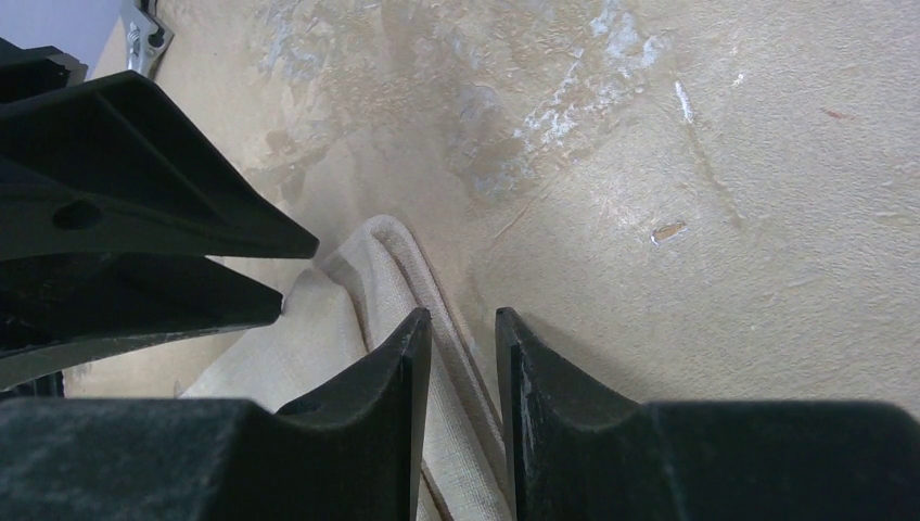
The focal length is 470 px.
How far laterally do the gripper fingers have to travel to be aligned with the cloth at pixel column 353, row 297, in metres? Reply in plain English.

Relative to the jaws, the side-to-side position of the cloth at pixel column 353, row 297 is 0.046 metres left.

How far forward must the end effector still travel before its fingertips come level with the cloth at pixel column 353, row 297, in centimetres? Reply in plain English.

The cloth at pixel column 353, row 297 lies ahead of the gripper tips, along the gripper axis, by 3.0 centimetres.

